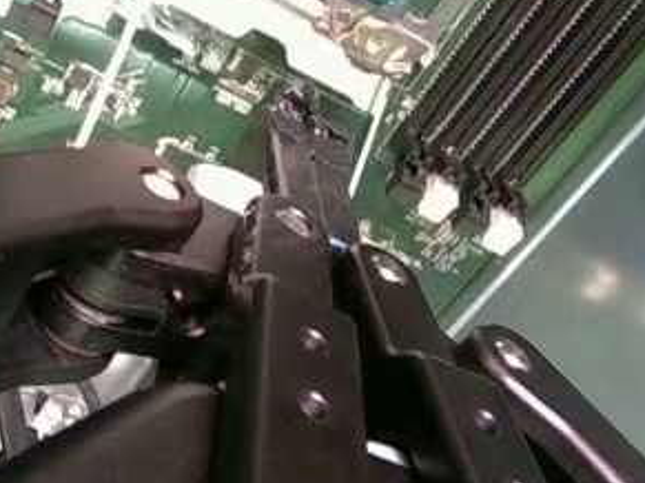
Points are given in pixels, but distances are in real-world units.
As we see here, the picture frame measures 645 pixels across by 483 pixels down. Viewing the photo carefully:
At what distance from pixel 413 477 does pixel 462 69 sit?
139 mm

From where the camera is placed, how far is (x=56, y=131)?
0.714 ft

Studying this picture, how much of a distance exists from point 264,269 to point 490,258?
0.510 ft

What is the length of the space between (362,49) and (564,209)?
7.2 centimetres

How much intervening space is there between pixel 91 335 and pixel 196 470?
0.036 meters

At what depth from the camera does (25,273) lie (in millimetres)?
95

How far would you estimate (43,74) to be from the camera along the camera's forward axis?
208 millimetres

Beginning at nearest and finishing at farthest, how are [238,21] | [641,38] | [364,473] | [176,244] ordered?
[364,473] < [176,244] < [238,21] < [641,38]

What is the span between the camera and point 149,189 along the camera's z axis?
111 millimetres

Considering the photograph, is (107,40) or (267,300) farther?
(107,40)

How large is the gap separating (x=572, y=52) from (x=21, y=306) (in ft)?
0.510

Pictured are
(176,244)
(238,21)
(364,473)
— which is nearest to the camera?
(364,473)

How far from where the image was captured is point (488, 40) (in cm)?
21.2

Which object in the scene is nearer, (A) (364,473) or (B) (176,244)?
(A) (364,473)

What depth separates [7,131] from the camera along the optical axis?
0.216 metres

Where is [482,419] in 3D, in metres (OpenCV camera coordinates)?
(0.017, 0.019, 0.099)

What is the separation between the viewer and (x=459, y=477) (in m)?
0.088

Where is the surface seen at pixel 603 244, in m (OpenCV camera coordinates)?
(0.068, 0.001, 0.221)

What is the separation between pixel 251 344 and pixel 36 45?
141 millimetres

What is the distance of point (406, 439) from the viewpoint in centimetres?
10.0

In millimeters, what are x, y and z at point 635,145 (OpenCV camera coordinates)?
(77, -24, 225)

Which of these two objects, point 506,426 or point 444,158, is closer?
point 506,426

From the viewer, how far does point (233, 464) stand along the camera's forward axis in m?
0.074
